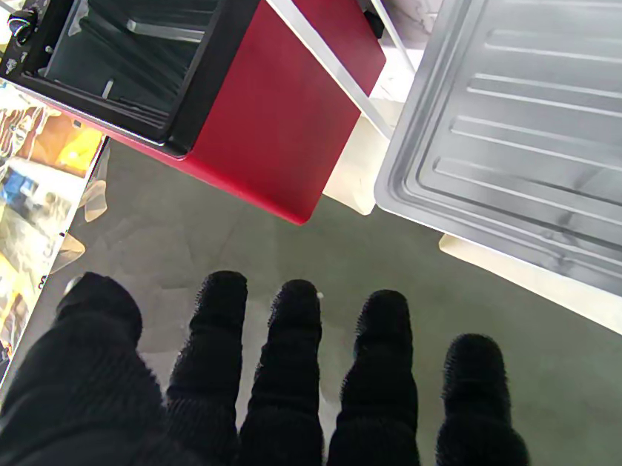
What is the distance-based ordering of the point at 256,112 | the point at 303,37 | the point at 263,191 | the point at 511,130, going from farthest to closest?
1. the point at 263,191
2. the point at 256,112
3. the point at 303,37
4. the point at 511,130

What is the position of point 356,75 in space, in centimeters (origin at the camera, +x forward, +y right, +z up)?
(36.8, 3.8, 13.6)

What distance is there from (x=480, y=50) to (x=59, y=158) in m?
1.705

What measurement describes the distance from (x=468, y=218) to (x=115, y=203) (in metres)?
0.878

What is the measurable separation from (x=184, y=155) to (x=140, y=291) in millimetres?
657

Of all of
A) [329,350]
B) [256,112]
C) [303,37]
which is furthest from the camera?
[329,350]

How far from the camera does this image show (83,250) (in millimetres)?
916

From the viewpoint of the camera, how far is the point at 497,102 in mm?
221

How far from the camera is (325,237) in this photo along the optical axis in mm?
696

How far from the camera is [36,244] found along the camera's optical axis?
1464 mm

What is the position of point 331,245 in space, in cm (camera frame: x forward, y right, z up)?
(68.9, 3.1, -2.3)

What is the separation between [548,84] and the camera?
209 millimetres

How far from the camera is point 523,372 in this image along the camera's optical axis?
21.47 inches

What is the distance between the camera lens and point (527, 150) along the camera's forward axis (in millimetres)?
213

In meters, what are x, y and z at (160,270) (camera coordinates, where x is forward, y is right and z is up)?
(0.822, -0.318, -0.078)

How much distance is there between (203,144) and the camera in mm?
268

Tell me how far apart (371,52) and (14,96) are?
2.287 metres

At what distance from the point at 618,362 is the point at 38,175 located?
1885 millimetres

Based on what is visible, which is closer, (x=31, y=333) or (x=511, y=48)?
(x=511, y=48)

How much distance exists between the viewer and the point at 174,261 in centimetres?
81.3

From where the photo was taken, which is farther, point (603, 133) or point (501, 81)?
point (501, 81)

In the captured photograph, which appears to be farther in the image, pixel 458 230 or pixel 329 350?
pixel 329 350

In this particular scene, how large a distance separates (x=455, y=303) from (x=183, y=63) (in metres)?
0.485
